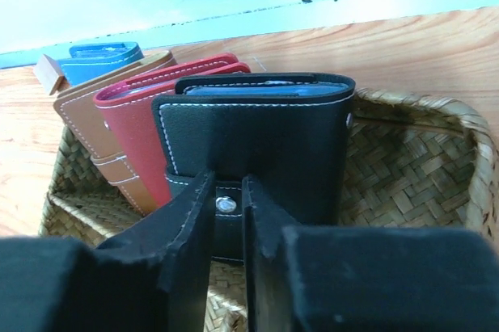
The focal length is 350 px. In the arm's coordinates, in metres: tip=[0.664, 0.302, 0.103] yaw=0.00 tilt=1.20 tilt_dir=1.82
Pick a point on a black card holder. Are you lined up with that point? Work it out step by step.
Black card holder: pixel (258, 130)
Spot straight below the gripper: (227, 178)
Error right in the picture ≈ 0.024 m
Error up in the picture ≈ 0.014 m
Picture right, in the arm's axes = (cos(yaw), sin(yaw)) = (cos(0.00), sin(0.00)) = (1.000, 0.000)
Picture up, in the arm's axes = (-sin(yaw), cos(yaw)) = (0.000, 1.000)
Move = error right × picture right + error up × picture up = 0.024 × (1.000, 0.000) + 0.014 × (0.000, 1.000) = (0.024, 0.014) m
Target = tip + move = (0.664, 0.302) + (0.024, 0.014) = (0.688, 0.316) m
Length of the move = √(0.024² + 0.014²) = 0.028 m
Lined up (within 0.02 m)? 0.028 ≥ 0.02, so no
